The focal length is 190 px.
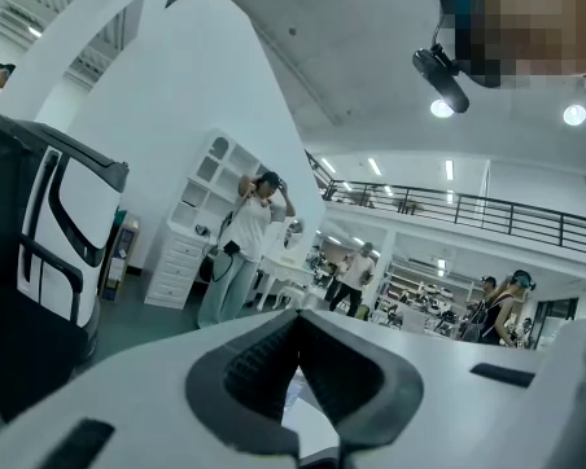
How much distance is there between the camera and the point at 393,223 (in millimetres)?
4439

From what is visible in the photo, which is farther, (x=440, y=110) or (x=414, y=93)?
(x=414, y=93)

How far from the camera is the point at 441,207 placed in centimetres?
427.8

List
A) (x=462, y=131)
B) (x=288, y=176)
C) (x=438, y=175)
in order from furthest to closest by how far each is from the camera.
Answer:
(x=438, y=175), (x=462, y=131), (x=288, y=176)

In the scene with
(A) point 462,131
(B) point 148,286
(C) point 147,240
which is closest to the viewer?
(B) point 148,286

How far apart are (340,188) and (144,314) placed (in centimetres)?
592.7

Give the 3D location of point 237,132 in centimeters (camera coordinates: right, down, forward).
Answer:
(-69.7, -126.5, 219.4)

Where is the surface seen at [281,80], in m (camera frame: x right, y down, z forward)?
(-0.374, -5.009, 5.251)

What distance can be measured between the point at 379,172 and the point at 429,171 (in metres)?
1.813

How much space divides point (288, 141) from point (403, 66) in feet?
13.130

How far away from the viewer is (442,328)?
11.977ft

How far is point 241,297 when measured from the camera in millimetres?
1707

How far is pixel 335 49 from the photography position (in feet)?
12.616

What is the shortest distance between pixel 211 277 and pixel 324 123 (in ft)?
22.227

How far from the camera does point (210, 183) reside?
1986mm

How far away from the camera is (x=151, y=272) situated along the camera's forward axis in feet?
5.274

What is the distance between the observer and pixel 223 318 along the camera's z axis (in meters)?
1.711

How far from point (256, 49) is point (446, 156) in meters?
5.394

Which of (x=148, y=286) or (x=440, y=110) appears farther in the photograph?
(x=440, y=110)

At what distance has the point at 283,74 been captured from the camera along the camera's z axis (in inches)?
198.20

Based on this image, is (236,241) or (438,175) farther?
(438,175)

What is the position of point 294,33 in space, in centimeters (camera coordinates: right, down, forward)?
(3.9, -514.3, 349.6)

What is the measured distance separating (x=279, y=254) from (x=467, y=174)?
20.963 ft
